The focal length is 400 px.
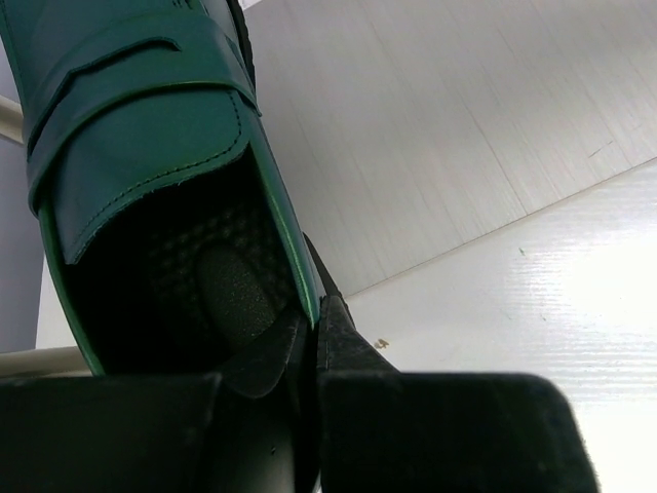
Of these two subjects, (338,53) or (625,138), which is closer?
(625,138)

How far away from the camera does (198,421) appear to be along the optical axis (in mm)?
34

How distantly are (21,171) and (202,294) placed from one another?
29.7 cm

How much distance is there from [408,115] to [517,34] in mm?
72

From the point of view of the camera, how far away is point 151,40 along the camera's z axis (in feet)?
0.358

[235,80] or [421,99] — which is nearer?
[235,80]

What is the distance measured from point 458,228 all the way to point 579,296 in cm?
10.6

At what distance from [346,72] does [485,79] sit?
7.8 cm

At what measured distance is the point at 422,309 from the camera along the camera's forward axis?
271 mm

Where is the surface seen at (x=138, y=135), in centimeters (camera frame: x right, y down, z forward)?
(-5.1, -3.1, 10.4)

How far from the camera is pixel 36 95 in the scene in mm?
115

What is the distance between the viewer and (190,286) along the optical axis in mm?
159

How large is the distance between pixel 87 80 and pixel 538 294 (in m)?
0.259

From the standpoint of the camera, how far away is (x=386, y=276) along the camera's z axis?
21.5 centimetres

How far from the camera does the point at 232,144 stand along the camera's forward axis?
10.6cm

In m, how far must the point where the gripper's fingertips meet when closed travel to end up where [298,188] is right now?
0.100

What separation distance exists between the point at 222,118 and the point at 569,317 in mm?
242

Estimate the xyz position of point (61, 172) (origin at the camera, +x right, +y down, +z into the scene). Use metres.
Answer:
(-0.075, -0.022, 0.111)

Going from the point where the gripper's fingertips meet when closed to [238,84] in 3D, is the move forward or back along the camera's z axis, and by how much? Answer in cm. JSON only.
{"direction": "back", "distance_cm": 3.7}

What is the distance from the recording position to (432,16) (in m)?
0.228

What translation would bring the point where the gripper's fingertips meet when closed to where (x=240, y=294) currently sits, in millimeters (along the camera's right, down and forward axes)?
(-30, 0, 9)

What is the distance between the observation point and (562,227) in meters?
0.258

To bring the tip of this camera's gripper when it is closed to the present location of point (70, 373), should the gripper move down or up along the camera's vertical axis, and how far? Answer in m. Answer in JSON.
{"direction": "down", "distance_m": 0.043}

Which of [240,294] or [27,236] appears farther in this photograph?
[27,236]

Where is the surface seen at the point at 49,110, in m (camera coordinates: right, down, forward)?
(-0.079, -0.040, 0.112)

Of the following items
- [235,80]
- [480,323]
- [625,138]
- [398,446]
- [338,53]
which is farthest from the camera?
[480,323]

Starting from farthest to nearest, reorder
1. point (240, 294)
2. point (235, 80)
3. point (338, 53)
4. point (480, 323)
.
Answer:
point (480, 323) > point (338, 53) > point (240, 294) > point (235, 80)
